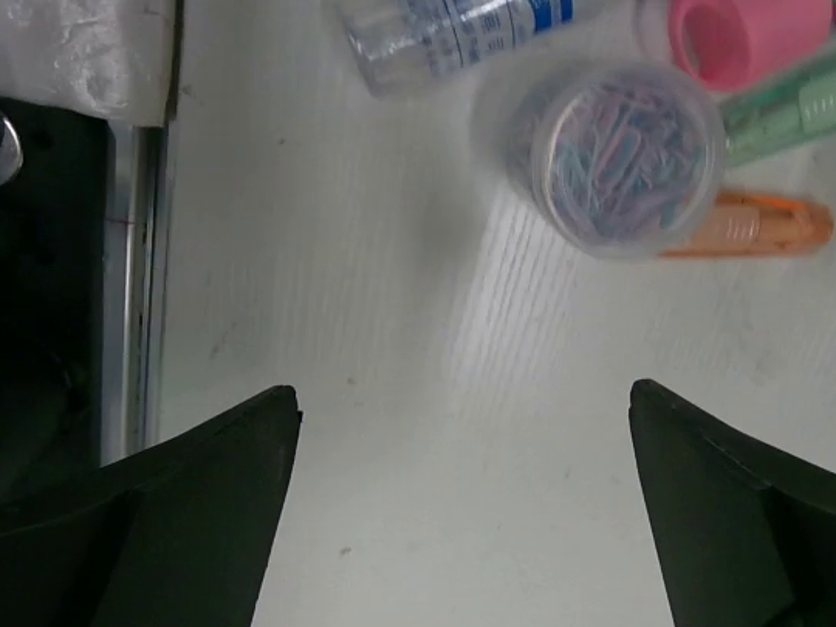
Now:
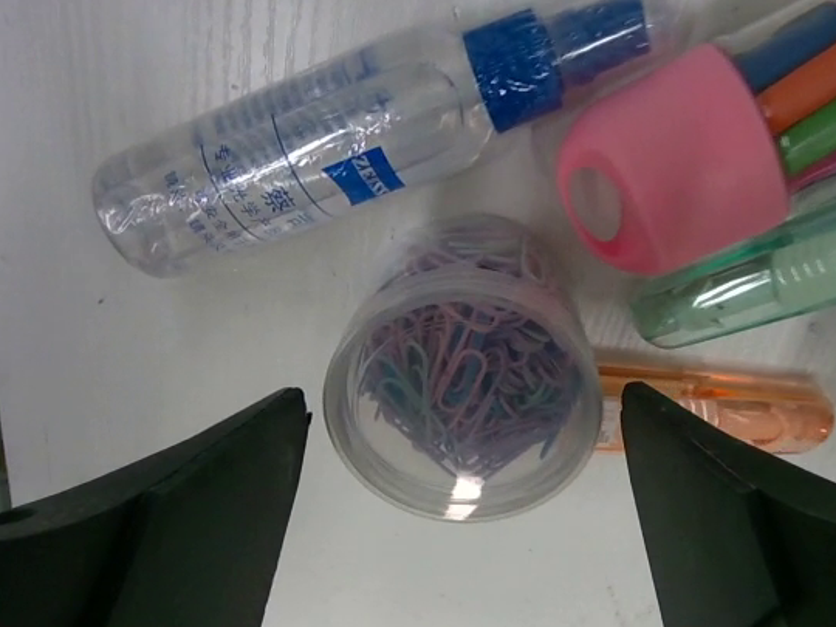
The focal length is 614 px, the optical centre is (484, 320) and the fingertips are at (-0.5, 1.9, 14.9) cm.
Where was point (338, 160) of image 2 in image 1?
out of view
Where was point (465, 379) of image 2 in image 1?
[621, 156]
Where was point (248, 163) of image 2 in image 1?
out of view
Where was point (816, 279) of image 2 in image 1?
[827, 110]
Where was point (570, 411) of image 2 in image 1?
[690, 182]
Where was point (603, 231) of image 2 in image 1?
[700, 61]
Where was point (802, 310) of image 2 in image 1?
[815, 136]
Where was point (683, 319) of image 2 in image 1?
[740, 141]
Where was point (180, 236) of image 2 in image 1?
[411, 53]
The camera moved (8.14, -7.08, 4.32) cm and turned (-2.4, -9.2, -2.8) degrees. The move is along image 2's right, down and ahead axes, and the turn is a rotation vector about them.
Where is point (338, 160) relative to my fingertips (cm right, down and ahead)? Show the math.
Match in image 1: out of view, so can't triangulate
Depth ≈ 13.1 cm
Right of the camera = (x − centre x) × depth ÷ focal length = (338 − 484) × 13.1 ÷ 614 = -3.1 cm
Down from the camera = (y − centre y) × depth ÷ focal length = (160 − 320) × 13.1 ÷ 614 = -3.4 cm
Offset = (right, down, depth) − fingertips = (-3.1, -3.4, 13.1) − (-0.5, 1.9, 14.9) = (-2.6, -5.3, -1.8) cm
Between the fingers? no
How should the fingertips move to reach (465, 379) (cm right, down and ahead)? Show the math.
Match in image 1: (621, 156)
Lens distortion: small
Without the rotation = (621, 156) rotated by (2.4, 9.2, 2.8) degrees = (741, 129)
Shift in x = 741 − 465 = 276 px
Pixels from centre = 741 − 484 = 257 px
Depth = (focal length × move right − pixels from centre × move ahead) ÷ shift = (614 × 8.14 − 257 × 4.32) ÷ 276 = (4997.96 − 1110.24) ÷ 276 = 3887.72 ÷ 276 = 14.1 cm
Right of the camera = (x − centre x) × depth ÷ focal length = (465 − 484) × 14.1 ÷ 614 = -0.4 cm
Down from the camera = (y − centre y) × depth ÷ focal length = (379 − 320) × 14.1 ÷ 614 = 1.4 cm
Offset = (right, down, depth) − fingertips = (-0.4, 1.4, 14.1) − (-0.5, 1.9, 14.9) = (0.1, -0.5, -0.8) cm
Between the fingers? yes
